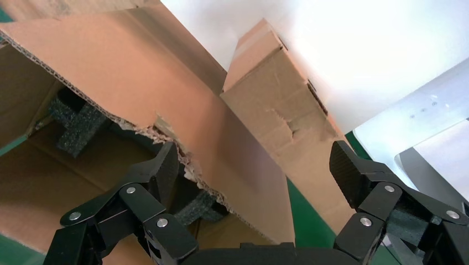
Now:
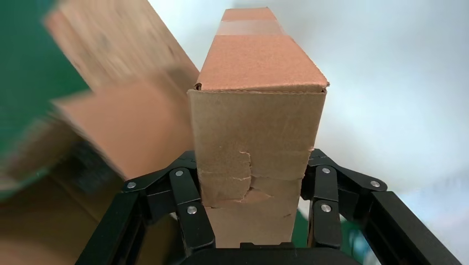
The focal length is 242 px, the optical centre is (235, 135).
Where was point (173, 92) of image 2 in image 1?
[143, 36]
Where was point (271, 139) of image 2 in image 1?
moved
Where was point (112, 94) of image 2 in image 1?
[72, 30]
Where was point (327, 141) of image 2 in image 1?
[309, 66]
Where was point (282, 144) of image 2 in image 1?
moved
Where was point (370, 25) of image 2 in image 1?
out of view
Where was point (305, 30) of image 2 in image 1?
out of view
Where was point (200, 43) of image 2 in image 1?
out of view
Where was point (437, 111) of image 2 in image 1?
[415, 14]
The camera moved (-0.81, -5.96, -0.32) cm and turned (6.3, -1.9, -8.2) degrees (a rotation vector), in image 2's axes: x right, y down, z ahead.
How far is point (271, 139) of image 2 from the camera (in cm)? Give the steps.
Match in image 1: it moved, so can't triangulate
Estimated depth ~ 10.7 cm
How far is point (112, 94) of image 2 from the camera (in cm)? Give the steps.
Match in image 1: (72, 30)
Lens distortion: small
With the camera's turn undone = (72, 30) rotated by (-6.3, 1.9, 8.2) degrees = (104, 42)
Shift in y = 42 - 94 = -52 px
Pixels from centre = 42 - 135 = -93 px
Depth = (focal length * move down - pixels from centre * move ahead) / shift = (242 * (-5.96) - (-93) * (-0.32)) / (-52) = (-1442.32 - 29.76) / (-52) = -1472.08 / (-52) = 28.3 cm
